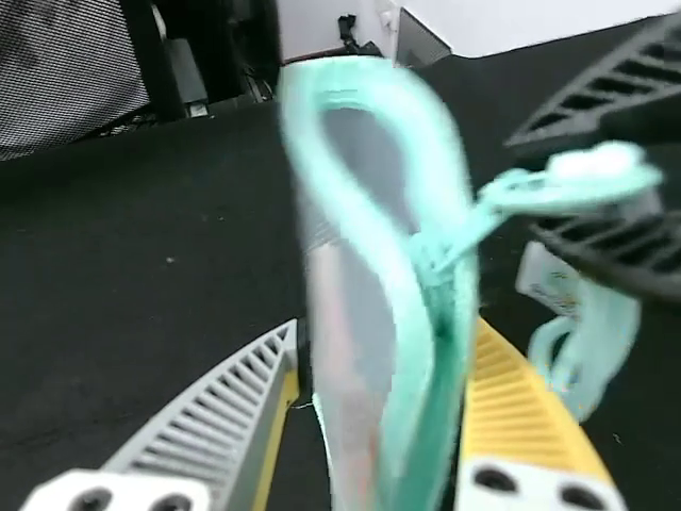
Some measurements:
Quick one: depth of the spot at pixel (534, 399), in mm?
94 millimeters

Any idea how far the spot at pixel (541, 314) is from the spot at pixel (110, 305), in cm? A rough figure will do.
31 centimeters

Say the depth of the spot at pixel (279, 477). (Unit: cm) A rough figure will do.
28 centimeters

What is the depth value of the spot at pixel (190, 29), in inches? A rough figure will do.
21 inches

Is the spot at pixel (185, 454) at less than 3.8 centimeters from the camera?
nope

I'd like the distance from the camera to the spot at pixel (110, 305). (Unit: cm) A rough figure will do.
35 centimeters

